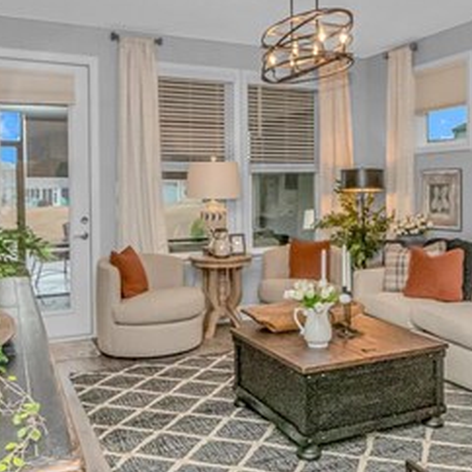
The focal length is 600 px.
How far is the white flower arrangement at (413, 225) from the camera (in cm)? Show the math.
Edges: (392, 227), (432, 224)
Physical span: about 37.8 cm
Span in the image = sqrt((432 - 392)^2 + (227 - 224)^2) = 40 px
Distance = focal length * physical span / span in the image = 600 * 37.8 / 40 = 567.0 cm
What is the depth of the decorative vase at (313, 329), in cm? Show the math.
Edges: (316, 305), (316, 349)
Physical span: about 24.3 cm
Span in the image = 349 - 305 = 44 px
Distance = focal length * physical span / span in the image = 600 * 24.3 / 44 = 331.4 cm
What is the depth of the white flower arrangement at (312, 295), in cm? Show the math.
Edges: (283, 294), (341, 294)
Physical span: about 31.7 cm
Span in the image = 341 - 283 = 58 px
Distance = focal length * physical span / span in the image = 600 * 31.7 / 58 = 327.9 cm
